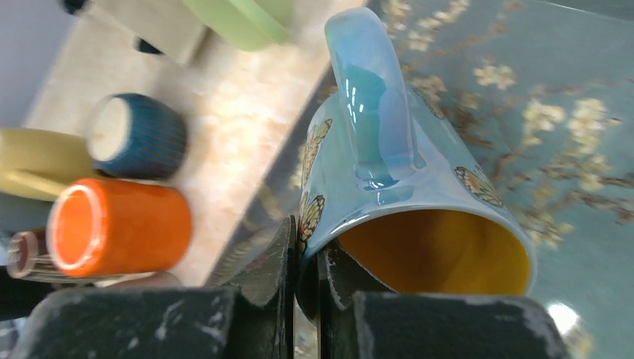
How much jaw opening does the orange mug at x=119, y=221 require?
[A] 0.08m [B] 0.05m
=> A
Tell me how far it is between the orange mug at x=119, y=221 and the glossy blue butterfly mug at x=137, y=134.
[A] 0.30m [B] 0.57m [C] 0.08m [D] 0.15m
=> C
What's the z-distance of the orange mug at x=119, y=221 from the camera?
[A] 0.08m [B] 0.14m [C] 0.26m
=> C
